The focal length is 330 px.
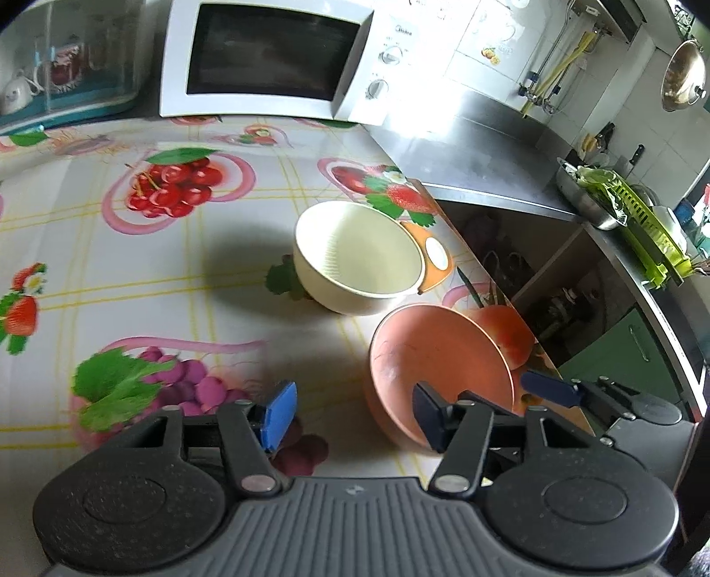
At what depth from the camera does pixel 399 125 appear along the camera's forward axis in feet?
2.209

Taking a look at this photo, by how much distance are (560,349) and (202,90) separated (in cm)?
154.7

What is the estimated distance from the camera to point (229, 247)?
0.288 m

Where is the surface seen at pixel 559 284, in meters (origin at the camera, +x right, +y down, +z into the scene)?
(0.843, -0.094, 1.171)

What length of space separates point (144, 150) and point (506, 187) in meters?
0.713

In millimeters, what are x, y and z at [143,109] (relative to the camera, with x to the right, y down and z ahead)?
(-378, -354, 421)

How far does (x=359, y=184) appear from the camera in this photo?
1.368ft

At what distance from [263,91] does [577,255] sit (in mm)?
1171

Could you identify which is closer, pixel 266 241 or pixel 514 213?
pixel 266 241

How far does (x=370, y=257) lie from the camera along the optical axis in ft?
1.004

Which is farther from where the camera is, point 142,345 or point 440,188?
point 440,188

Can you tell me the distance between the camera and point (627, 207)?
831mm

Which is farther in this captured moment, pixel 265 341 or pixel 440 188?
pixel 440 188

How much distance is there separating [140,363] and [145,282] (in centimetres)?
7.5

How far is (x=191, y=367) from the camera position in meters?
0.213

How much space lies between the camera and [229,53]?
1.207ft

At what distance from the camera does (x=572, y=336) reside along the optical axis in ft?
4.244

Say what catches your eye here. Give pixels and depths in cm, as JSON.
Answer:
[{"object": "steel counter", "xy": [479, 151], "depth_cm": 77.6}, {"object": "cream bowl", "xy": [359, 258], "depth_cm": 30.8}, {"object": "salmon-pink bowl", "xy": [439, 364], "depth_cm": 25.4}, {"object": "table", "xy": [133, 284], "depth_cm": 23.1}, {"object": "orange tray", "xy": [436, 262], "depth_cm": 28.5}, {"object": "white microwave", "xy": [271, 58], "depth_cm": 40.4}]
